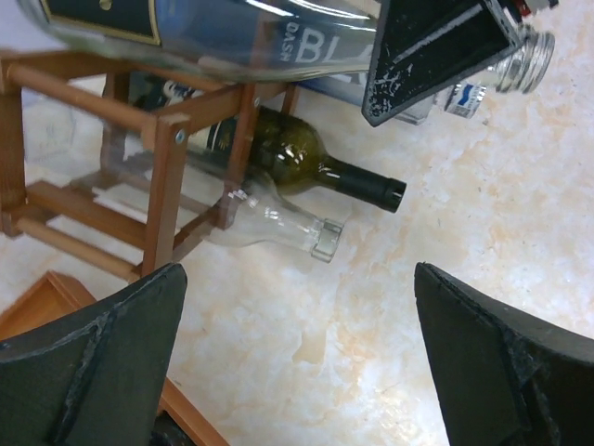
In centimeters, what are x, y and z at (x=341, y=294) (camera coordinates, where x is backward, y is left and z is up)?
(-41.3, -4.5, -7.3)

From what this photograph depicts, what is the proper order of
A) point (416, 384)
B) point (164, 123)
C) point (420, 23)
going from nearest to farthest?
point (420, 23)
point (164, 123)
point (416, 384)

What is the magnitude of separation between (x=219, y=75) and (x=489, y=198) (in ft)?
1.082

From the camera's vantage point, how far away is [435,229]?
0.430 m

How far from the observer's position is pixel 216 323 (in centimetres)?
41.0

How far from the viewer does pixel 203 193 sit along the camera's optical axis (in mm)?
314

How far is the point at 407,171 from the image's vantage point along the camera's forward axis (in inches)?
17.81

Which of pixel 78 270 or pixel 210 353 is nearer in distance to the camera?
pixel 210 353

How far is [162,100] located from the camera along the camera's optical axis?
0.358m

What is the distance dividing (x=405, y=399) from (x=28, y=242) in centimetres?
43.5

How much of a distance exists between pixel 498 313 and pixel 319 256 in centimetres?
19.0

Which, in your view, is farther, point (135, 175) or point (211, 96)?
point (135, 175)

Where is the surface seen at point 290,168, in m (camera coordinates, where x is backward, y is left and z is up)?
(-0.355, 0.006, 0.048)

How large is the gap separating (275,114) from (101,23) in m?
0.170

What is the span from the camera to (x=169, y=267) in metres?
0.135

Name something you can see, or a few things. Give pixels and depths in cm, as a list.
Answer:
- wine rack (162, 158): 21.8 cm
- dark green bottle (297, 163): 35.6 cm

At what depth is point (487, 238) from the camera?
1.392ft

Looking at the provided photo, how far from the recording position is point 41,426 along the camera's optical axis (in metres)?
0.066
